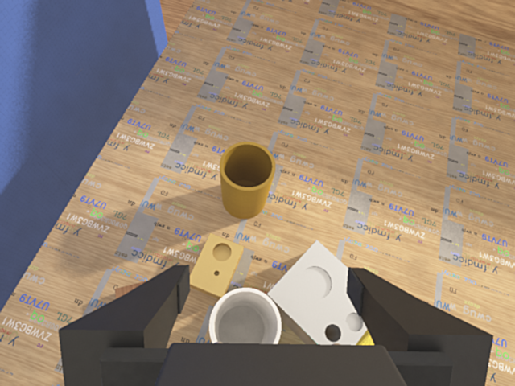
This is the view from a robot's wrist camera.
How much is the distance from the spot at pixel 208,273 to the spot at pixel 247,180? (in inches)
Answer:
6.8 in
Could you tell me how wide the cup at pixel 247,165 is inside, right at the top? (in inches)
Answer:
2.6 in
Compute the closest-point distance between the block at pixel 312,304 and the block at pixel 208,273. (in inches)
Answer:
2.1 in
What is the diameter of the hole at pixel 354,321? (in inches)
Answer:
0.9 in
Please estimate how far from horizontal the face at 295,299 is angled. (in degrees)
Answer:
0 degrees
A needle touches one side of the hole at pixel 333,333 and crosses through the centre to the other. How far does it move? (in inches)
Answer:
0.8 in
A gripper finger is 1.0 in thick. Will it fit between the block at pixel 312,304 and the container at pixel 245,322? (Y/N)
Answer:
N
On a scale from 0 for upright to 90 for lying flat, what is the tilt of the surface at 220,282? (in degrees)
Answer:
90 degrees
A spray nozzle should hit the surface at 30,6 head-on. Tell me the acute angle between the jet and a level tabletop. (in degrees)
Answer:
0 degrees
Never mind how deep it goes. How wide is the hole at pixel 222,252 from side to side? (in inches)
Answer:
1.1 in
